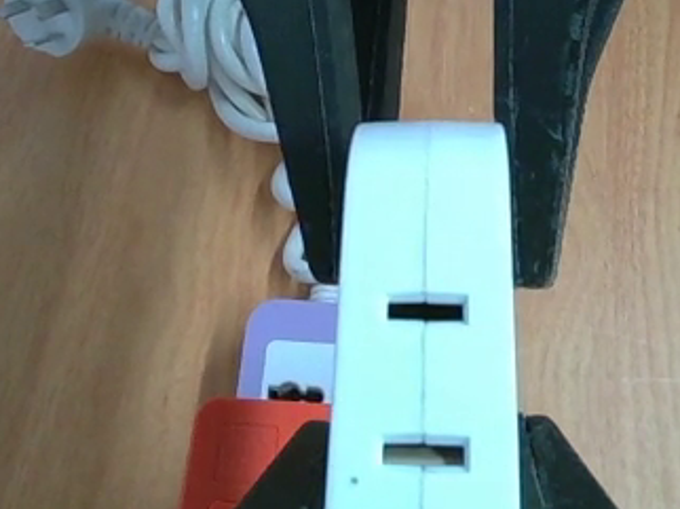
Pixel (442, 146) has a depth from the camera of 8.8cm.
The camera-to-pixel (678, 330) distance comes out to 30.2cm.
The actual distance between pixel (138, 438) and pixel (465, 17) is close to 22.1cm.
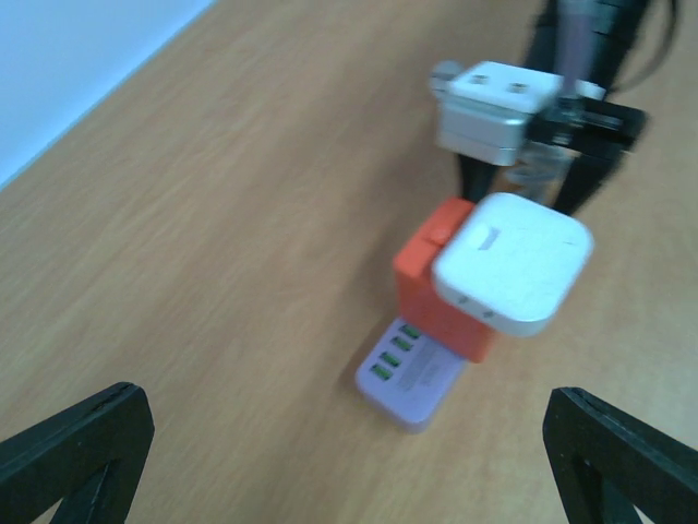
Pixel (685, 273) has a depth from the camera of 29.0cm.
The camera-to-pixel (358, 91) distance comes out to 44.9cm.
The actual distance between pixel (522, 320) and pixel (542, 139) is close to 8.7cm.
